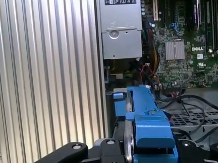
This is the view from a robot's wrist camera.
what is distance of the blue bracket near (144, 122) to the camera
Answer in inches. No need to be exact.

4 inches

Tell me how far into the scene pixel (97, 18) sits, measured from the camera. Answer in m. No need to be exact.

0.31 meters

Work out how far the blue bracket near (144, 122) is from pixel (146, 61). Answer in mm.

314 millimeters

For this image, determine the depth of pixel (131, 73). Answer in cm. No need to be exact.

40 centimeters

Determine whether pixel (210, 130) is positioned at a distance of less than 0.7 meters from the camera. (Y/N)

Y

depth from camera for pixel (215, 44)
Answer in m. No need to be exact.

0.43 meters

